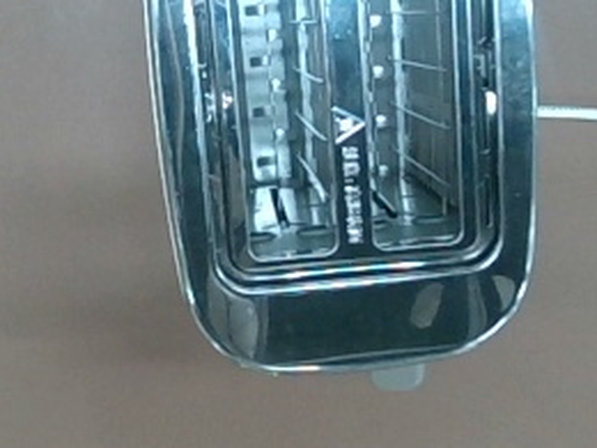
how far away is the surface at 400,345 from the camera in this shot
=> Somewhere near 385 mm.
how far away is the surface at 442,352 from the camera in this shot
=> Somewhere near 389 mm.
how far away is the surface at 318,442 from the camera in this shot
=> Somewhere near 596 mm.
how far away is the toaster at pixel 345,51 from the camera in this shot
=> Somewhere near 356 mm.
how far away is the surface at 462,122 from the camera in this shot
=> Somewhere near 376 mm.
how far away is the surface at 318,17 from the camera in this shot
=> Somewhere near 356 mm.
